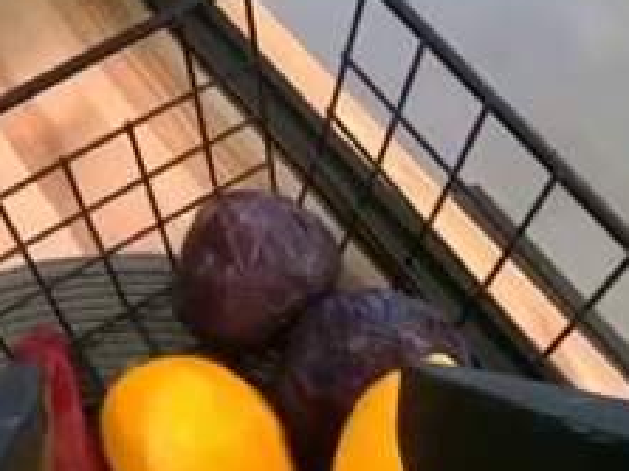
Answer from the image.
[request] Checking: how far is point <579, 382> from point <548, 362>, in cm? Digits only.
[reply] 1.3
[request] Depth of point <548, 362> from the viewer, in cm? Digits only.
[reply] 35.2
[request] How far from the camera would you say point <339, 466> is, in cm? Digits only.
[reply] 26.6
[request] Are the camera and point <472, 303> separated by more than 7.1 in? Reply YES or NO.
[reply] YES
